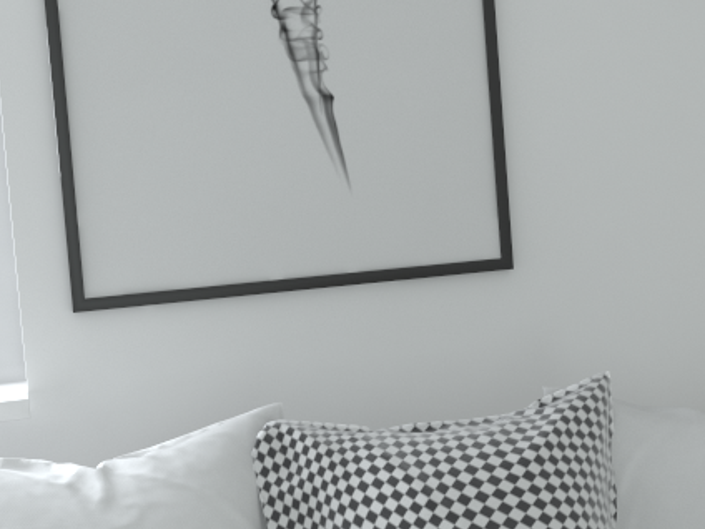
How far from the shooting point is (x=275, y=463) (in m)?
2.01

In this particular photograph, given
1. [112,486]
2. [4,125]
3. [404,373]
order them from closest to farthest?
[112,486] < [4,125] < [404,373]

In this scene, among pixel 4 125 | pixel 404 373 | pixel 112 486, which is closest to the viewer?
pixel 112 486

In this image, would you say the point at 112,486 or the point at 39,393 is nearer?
the point at 112,486

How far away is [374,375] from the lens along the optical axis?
243 centimetres

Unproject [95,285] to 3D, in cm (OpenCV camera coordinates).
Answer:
(-40, 3, 231)

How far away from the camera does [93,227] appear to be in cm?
231

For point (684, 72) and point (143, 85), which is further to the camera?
point (684, 72)

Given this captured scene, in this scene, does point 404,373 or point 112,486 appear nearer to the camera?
point 112,486

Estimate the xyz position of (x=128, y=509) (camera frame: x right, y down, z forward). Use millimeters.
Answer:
(-285, 314, 1910)

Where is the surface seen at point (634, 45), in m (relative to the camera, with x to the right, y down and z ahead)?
(0.48, -0.38, 2.50)

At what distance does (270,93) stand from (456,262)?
16.3 inches

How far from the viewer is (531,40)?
2461 mm

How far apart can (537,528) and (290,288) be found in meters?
0.64

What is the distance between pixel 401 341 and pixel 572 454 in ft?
1.62

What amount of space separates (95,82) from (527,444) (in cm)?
87

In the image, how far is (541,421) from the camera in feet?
6.75

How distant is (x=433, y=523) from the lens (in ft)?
6.28

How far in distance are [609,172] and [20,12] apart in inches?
39.3

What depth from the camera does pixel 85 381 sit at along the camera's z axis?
91.5 inches

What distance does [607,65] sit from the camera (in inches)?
98.2

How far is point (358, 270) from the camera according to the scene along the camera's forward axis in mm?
2404

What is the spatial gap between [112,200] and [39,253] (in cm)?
14
